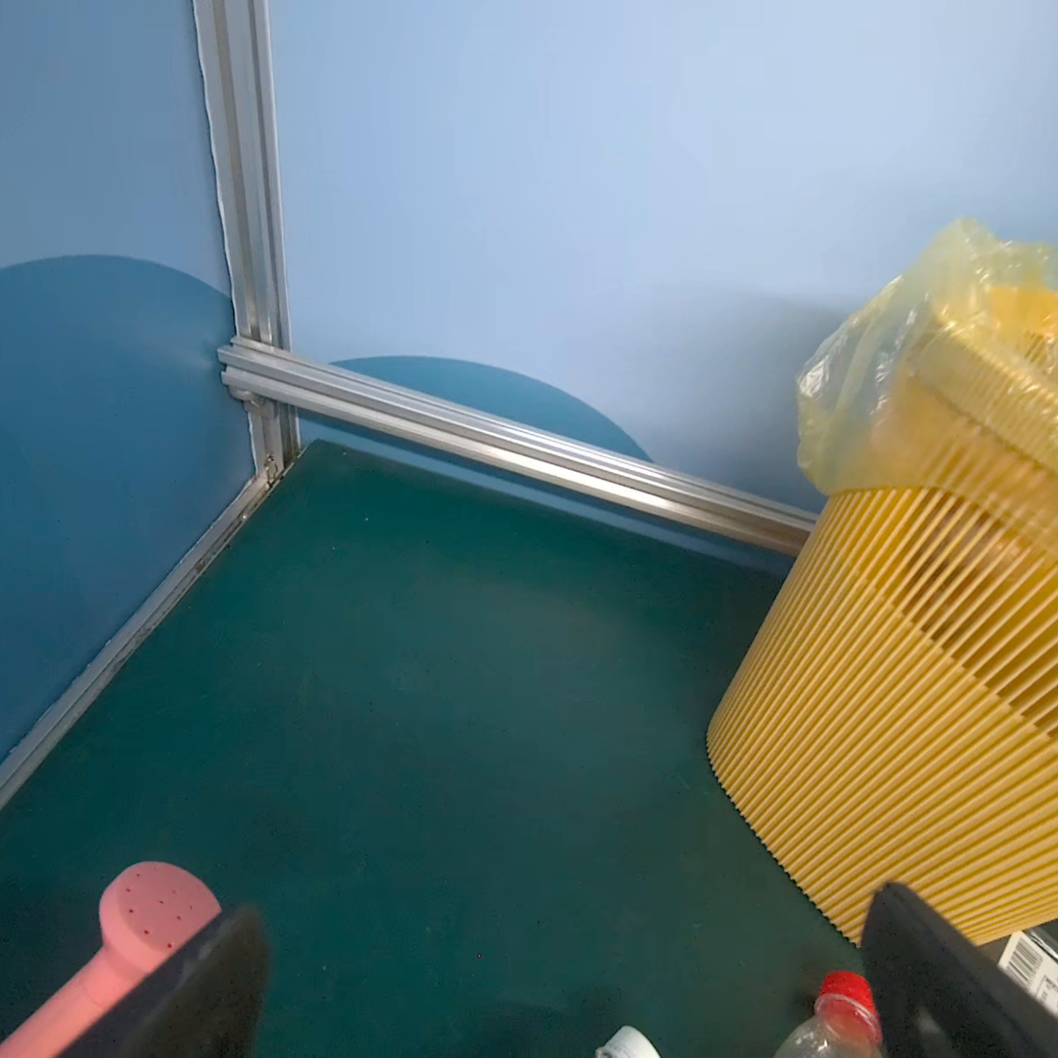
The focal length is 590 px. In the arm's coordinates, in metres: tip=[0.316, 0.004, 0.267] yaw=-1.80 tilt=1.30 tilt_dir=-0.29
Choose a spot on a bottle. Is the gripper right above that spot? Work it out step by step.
Bottle: pixel (845, 994)
Going straight down, the gripper lands: below the picture
Error right in the picture ≈ 0.218 m
Error up in the picture ≈ 0.058 m
Picture right, in the arm's axes = (cos(yaw), sin(yaw)) = (cos(-1.80), sin(-1.80)) = (-0.227, -0.974)
Picture up, in the arm's axes = (-sin(yaw), cos(yaw)) = (0.974, -0.227)
Move = error right × picture right + error up × picture up = 0.218 × (-0.227, -0.974) + 0.058 × (0.974, -0.227) = (0.007, -0.225) m
Target = tip + move = (0.316, 0.004) + (0.007, -0.225) = (0.323, -0.221) m
Distance to move = √(0.007² + (-0.225)²) = 0.225 m
Lined up (within 0.02 m)? 0.225 ≥ 0.02, so no
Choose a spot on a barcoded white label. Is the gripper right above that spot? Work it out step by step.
Barcoded white label: pixel (1028, 964)
Going straight down, the gripper lands: below the picture
Error right in the picture ≈ 0.336 m
Error up in the picture ≈ 0.075 m
Picture right, in the arm's axes = (cos(yaw), sin(yaw)) = (cos(-1.80), sin(-1.80)) = (-0.227, -0.974)
Picture up, in the arm's axes = (-sin(yaw), cos(yaw)) = (0.974, -0.227)
Move = error right × picture right + error up × picture up = 0.336 × (-0.227, -0.974) + 0.075 × (0.974, -0.227) = (-0.003, -0.344) m
Target = tip + move = (0.316, 0.004) + (-0.003, -0.344) = (0.313, -0.340) m
Distance to move = √((-0.003)² + (-0.344)²) = 0.344 m
Lined up (within 0.02 m)? 0.344 ≥ 0.02, so no
